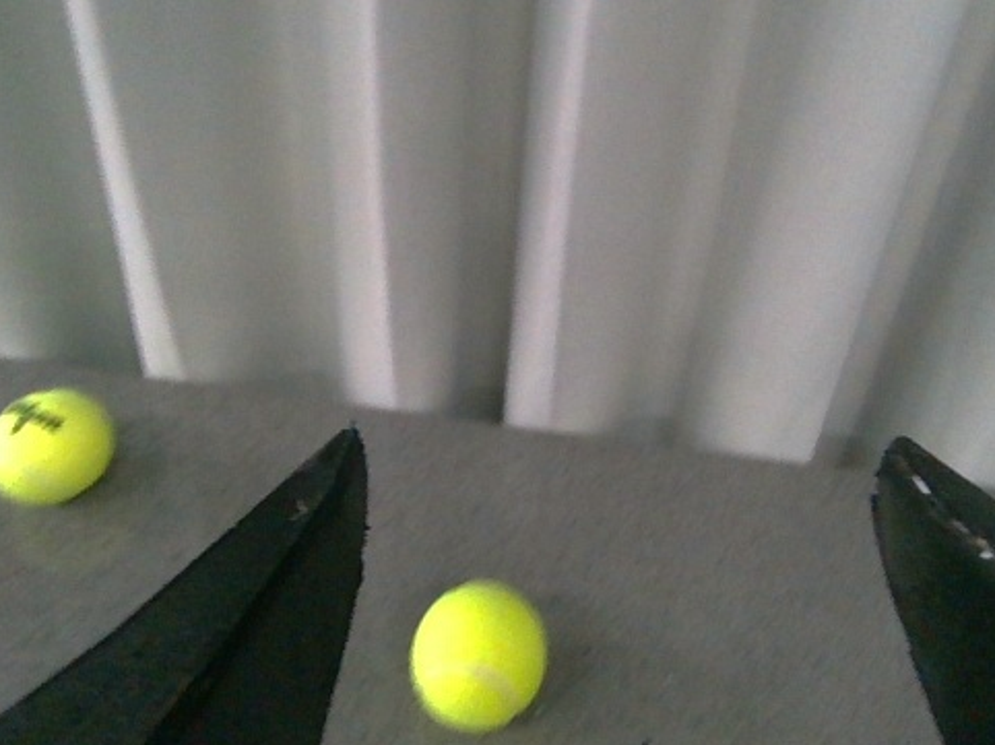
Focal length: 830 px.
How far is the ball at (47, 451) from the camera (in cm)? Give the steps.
True size: about 6.7 cm
Edge pixels: (38, 394), (56, 502)
Size in the image = sqrt((56 - 38)^2 + (502 - 394)^2) = 109 px
Depth = focal length * true size / size in the image = 830 * 6.7 / 109 = 51.0 cm
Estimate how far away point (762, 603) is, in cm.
50.4
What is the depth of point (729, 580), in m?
0.516
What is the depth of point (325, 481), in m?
0.088
